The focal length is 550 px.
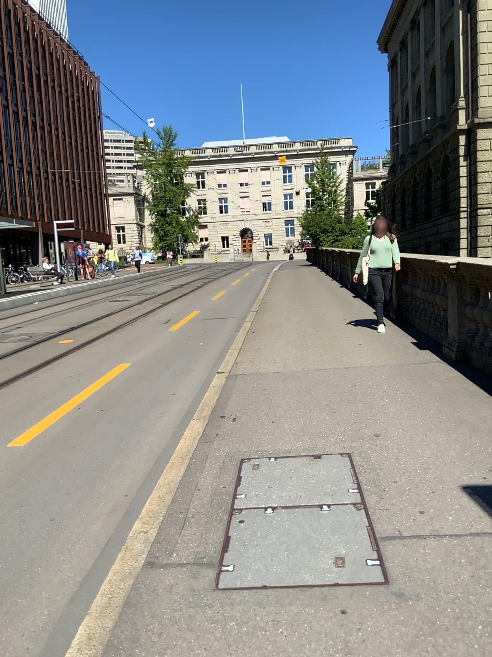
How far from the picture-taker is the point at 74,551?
2.82 metres

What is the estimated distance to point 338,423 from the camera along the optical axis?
417 centimetres

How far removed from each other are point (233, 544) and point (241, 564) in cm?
19

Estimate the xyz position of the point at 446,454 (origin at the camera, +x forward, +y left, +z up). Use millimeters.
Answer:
(3439, -1254, -804)

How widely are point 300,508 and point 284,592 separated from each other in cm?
71

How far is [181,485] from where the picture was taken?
340 centimetres

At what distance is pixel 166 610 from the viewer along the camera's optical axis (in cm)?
215

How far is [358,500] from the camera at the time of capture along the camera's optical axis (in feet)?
9.56

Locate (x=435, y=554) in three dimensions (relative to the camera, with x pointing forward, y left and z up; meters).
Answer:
(2.37, -0.82, -0.99)

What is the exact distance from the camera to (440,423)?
4039 millimetres

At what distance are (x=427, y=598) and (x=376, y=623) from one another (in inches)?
10.0

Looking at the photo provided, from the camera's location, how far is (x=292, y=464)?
136 inches

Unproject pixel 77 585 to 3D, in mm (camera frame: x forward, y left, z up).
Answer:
(2514, 784, -1190)

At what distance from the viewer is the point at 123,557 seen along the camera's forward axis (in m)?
2.59

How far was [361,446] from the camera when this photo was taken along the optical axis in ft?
12.0
